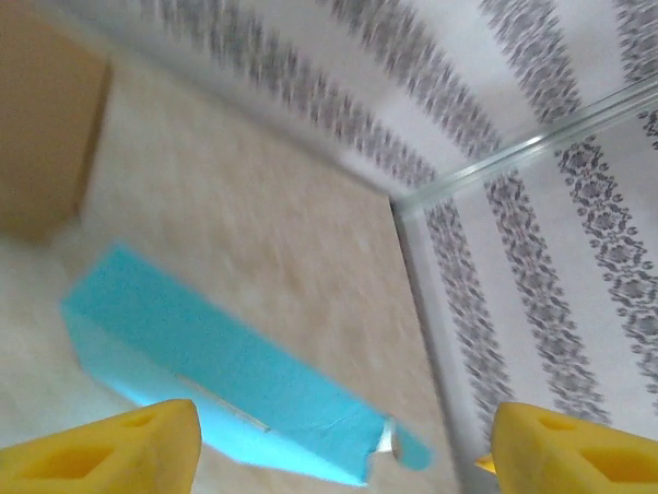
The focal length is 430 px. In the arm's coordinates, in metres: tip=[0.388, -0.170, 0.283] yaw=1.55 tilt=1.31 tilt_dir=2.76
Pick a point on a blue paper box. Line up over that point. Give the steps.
Blue paper box: pixel (234, 371)
Where the gripper would land: left of the image
Error right in the image ~ 0.020 m
Error up in the image ~ 0.037 m
Image right, in the arm's axes = (cos(yaw), sin(yaw)) = (cos(1.55), sin(1.55)) = (0.021, 1.000)
Image up, in the arm's axes = (-sin(yaw), cos(yaw)) = (-1.000, 0.021)
Move = error right * image right + error up * image up = 0.020 * (0.021, 1.000) + 0.037 * (-1.000, 0.021) = (-0.037, 0.021) m
Goal = tip + move = (0.388, -0.170) + (-0.037, 0.021) = (0.351, -0.149) m
Distance to move = sqrt((-0.037)**2 + 0.021**2) = 0.043 m
Lined up before moving (within 0.02 m)? 0.043 >= 0.02, so no
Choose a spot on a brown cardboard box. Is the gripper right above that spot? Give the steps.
Brown cardboard box: pixel (55, 82)
Where the gripper would land: left of the image
Error right in the image ~ -0.077 m (as if seen from straight overhead; perspective puts the point's pixel right of the landing spot)
Error up in the image ~ 0.259 m
Image right, in the arm's axes = (cos(yaw), sin(yaw)) = (cos(1.55), sin(1.55)) = (0.021, 1.000)
Image up, in the arm's axes = (-sin(yaw), cos(yaw)) = (-1.000, 0.021)
Move = error right * image right + error up * image up = -0.077 * (0.021, 1.000) + 0.259 * (-1.000, 0.021) = (-0.261, -0.072) m
Goal = tip + move = (0.388, -0.170) + (-0.261, -0.072) = (0.127, -0.242) m
Distance to move = sqrt((-0.261)**2 + (-0.072)**2) = 0.271 m
Lined up (within 0.02 m)? 0.271 >= 0.02, so no
